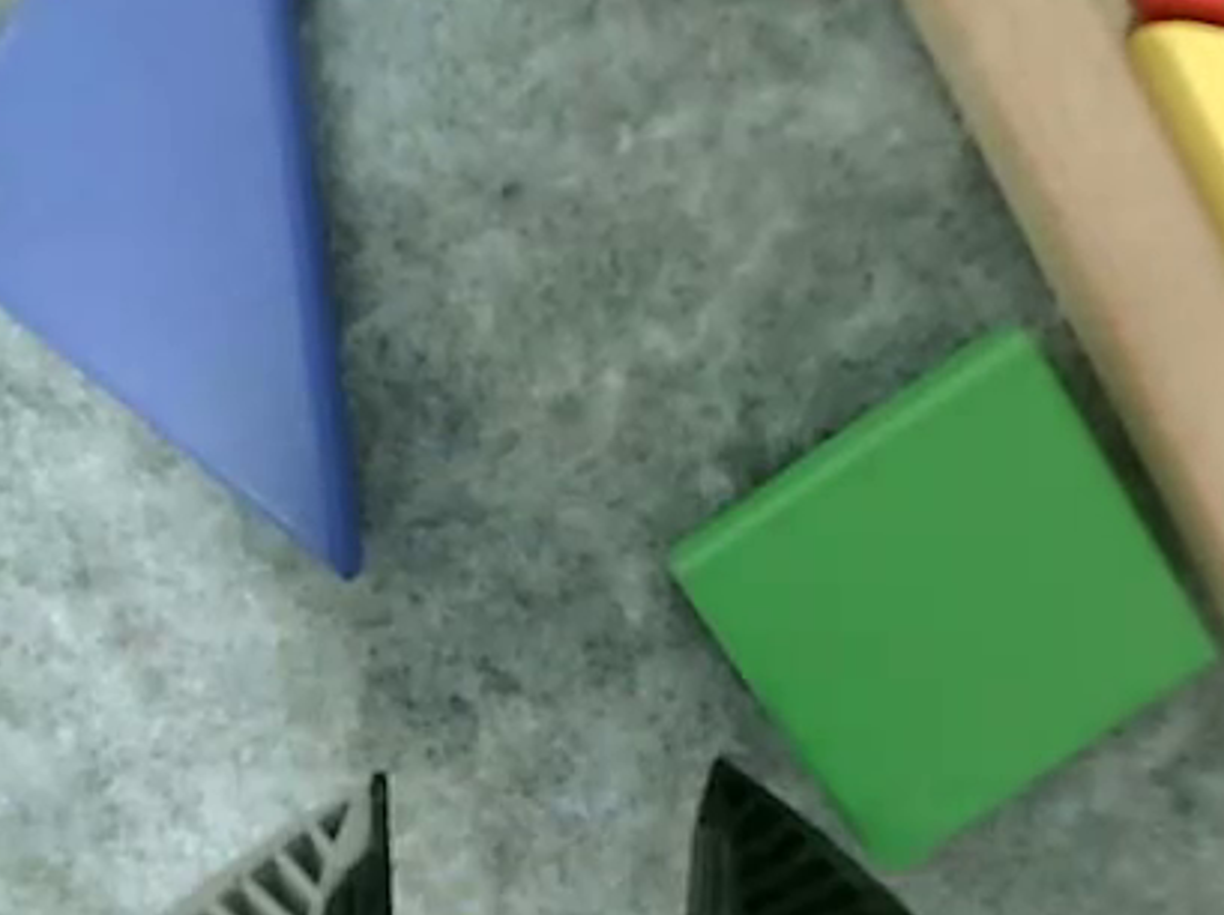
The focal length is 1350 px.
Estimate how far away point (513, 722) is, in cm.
13.2
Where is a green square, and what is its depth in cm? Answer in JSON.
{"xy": [947, 599], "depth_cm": 11.9}
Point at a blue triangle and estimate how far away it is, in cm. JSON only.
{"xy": [115, 180], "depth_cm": 11.0}
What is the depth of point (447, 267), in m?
0.121
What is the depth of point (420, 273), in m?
0.121
